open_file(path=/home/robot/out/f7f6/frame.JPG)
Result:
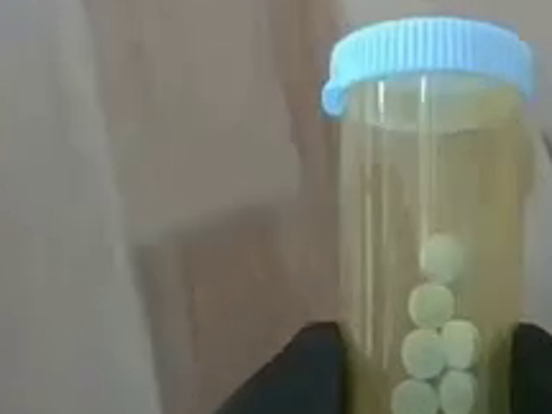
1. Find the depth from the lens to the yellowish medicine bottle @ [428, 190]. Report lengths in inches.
3.9 inches.
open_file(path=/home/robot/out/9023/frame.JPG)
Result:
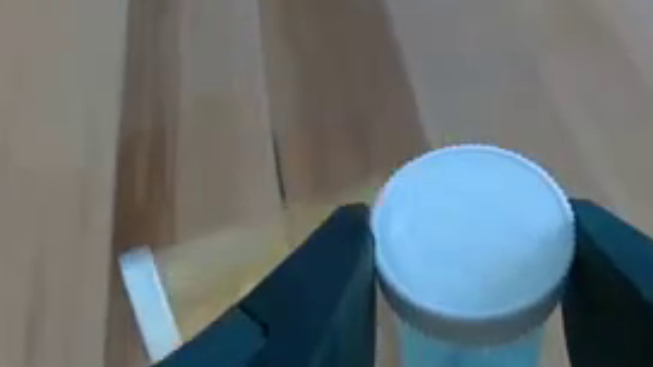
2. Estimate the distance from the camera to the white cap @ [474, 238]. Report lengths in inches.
3.7 inches.
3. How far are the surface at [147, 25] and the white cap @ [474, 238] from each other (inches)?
7.5 inches.
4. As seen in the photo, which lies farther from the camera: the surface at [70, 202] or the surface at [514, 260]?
The surface at [70, 202].
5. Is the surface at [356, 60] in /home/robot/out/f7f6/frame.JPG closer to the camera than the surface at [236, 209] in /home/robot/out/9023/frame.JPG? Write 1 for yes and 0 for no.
1
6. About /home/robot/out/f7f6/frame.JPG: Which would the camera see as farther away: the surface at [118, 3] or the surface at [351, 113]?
The surface at [118, 3].
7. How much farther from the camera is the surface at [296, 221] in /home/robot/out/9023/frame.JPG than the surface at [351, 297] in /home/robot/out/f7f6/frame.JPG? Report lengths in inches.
4.0 inches.
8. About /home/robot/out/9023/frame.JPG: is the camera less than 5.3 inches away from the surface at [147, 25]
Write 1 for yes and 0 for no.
0
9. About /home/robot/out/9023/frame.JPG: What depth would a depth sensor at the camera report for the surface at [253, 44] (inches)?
9.9 inches.
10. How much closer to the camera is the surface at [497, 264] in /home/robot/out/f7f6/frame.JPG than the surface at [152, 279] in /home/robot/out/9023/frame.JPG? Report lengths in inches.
2.7 inches.
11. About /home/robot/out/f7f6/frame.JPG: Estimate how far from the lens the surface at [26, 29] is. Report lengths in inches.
6.1 inches.
